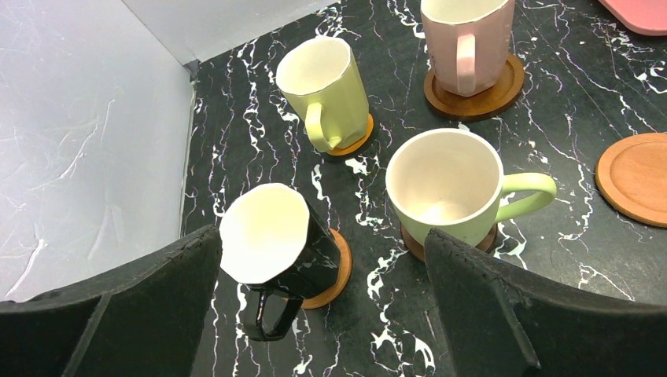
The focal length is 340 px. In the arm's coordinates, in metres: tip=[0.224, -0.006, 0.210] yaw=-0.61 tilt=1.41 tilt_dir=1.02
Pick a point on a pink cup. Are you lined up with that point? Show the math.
Pink cup: pixel (466, 25)
Where the gripper would land if lowered straight down: (398, 314)
Error right in the picture ≈ 0.100 m
Error up in the picture ≈ 0.214 m
Picture right, in the arm's axes = (cos(yaw), sin(yaw)) = (cos(-0.61), sin(-0.61)) = (0.820, -0.573)
Picture up, in the arm's axes = (-sin(yaw), cos(yaw)) = (0.573, 0.820)
Move = error right · picture right + error up · picture up = 0.100 · (0.820, -0.573) + 0.214 · (0.573, 0.820) = (0.205, 0.118) m
Target = tip + move = (0.224, -0.006) + (0.205, 0.118) = (0.429, 0.112) m
Length of the move = √(0.205² + 0.118²) = 0.237 m
Lined up (within 0.02 m)? 0.237 ≥ 0.02, so no
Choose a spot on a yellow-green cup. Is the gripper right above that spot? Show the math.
Yellow-green cup: pixel (318, 78)
Where the gripper would land if lowered straight down: (398, 314)
Error right in the picture ≈ -0.044 m
Error up in the picture ≈ 0.219 m
Picture right, in the arm's axes = (cos(yaw), sin(yaw)) = (cos(-0.61), sin(-0.61)) = (0.820, -0.573)
Picture up, in the arm's axes = (-sin(yaw), cos(yaw)) = (0.573, 0.820)
Move = error right · picture right + error up · picture up = -0.044 · (0.820, -0.573) + 0.219 · (0.573, 0.820) = (0.089, 0.205) m
Target = tip + move = (0.224, -0.006) + (0.089, 0.205) = (0.313, 0.199) m
Length of the move = √(0.089² + 0.205²) = 0.223 m
Lined up (within 0.02 m)? 0.223 ≥ 0.02, so no
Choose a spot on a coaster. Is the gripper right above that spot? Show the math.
Coaster: pixel (631, 169)
Where the gripper would land if lowered straight down: (398, 314)
Error right in the picture ≈ 0.216 m
Error up in the picture ≈ 0.107 m
Picture right, in the arm's axes = (cos(yaw), sin(yaw)) = (cos(-0.61), sin(-0.61)) = (0.820, -0.573)
Picture up, in the arm's axes = (-sin(yaw), cos(yaw)) = (0.573, 0.820)
Move = error right · picture right + error up · picture up = 0.216 · (0.820, -0.573) + 0.107 · (0.573, 0.820) = (0.238, -0.036) m
Target = tip + move = (0.224, -0.006) + (0.238, -0.036) = (0.462, -0.042) m
Length of the move = √(0.238² + (-0.036)²) = 0.241 m
Lined up (within 0.02 m)? 0.241 ≥ 0.02, so no
